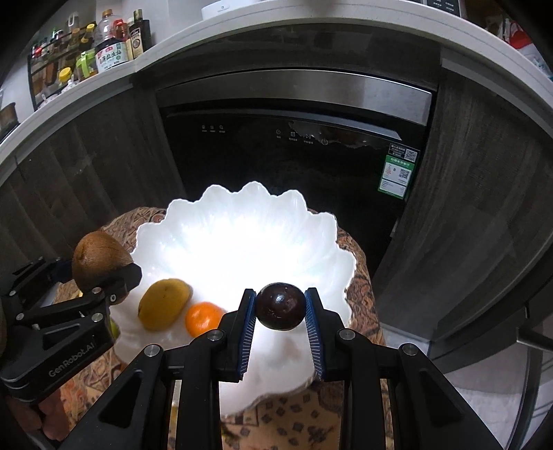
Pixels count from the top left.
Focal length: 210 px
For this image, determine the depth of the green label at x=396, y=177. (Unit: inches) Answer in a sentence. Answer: Measured from the camera, the green label at x=396, y=177 is 10.9 in away.
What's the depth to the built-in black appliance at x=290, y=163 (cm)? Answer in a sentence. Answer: Looking through the camera, the built-in black appliance at x=290, y=163 is about 36.8 cm away.
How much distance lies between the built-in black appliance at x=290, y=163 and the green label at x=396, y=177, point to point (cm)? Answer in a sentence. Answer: As the crow flies, the built-in black appliance at x=290, y=163 to the green label at x=396, y=177 is 18.5 cm.
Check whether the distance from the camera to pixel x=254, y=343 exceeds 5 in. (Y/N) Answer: Y
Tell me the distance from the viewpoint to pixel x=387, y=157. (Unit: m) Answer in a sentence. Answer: The camera is separated from pixel x=387, y=157 by 0.265 m.
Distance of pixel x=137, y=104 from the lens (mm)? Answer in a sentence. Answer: Pixel x=137, y=104 lies at roughly 391 mm from the camera.
